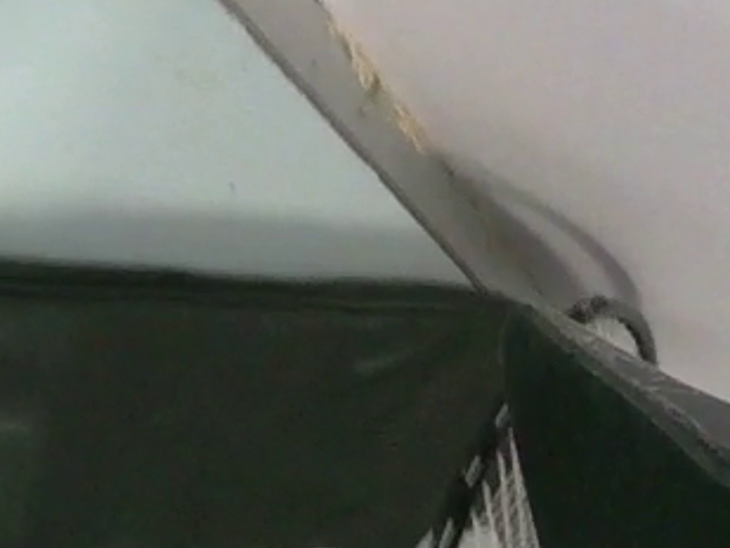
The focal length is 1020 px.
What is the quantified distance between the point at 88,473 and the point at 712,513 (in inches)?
4.81

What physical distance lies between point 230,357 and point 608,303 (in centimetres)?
19.9

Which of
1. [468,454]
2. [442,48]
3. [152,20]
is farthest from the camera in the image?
[468,454]

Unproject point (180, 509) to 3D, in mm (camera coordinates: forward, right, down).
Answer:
(217, -40, 50)

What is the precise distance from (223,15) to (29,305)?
0.246 ft

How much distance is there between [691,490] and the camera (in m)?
0.10

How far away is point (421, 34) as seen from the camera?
0.819 ft

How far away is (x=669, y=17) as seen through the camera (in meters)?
0.21

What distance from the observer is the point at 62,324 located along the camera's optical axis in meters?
0.17

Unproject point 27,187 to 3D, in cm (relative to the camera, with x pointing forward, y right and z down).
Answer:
(16.3, -5.6, -1.4)

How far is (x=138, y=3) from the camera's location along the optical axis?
179 mm

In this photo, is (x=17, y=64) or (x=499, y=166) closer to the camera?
(x=17, y=64)

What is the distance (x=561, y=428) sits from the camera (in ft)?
0.43

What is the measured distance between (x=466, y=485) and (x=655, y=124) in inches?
5.07

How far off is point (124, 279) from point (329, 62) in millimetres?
87

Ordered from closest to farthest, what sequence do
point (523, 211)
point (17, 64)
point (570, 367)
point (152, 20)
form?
point (570, 367), point (17, 64), point (152, 20), point (523, 211)

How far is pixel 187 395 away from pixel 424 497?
5.04 inches

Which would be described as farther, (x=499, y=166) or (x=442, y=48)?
(x=499, y=166)

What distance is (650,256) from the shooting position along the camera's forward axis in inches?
13.78

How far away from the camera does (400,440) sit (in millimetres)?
302

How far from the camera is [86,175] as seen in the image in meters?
0.17

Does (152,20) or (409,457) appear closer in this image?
(152,20)

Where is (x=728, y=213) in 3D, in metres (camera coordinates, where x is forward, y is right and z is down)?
(0.293, 0.098, -0.017)
